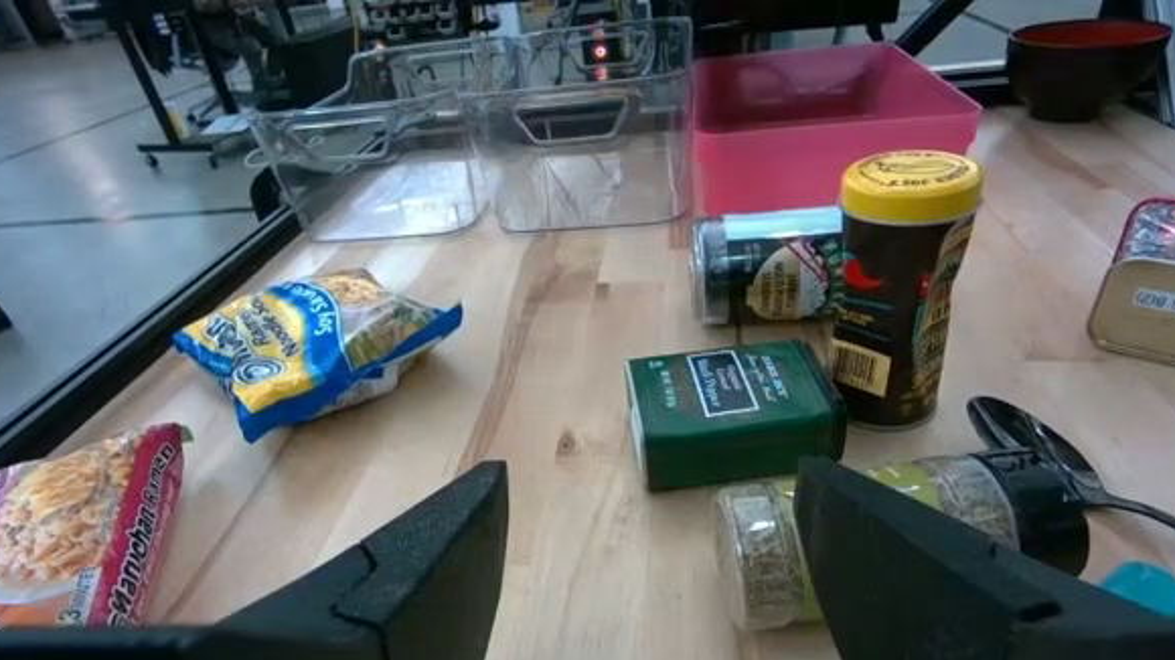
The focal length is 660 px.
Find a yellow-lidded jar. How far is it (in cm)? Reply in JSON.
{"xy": [908, 191], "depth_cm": 22.8}
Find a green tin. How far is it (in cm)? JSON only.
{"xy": [738, 405], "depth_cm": 26.1}
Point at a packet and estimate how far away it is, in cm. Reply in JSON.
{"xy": [306, 347], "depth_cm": 33.1}
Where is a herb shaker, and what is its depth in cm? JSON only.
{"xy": [995, 488], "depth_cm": 19.6}
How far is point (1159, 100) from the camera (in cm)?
55.1
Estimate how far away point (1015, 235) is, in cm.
41.4
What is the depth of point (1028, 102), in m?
0.58
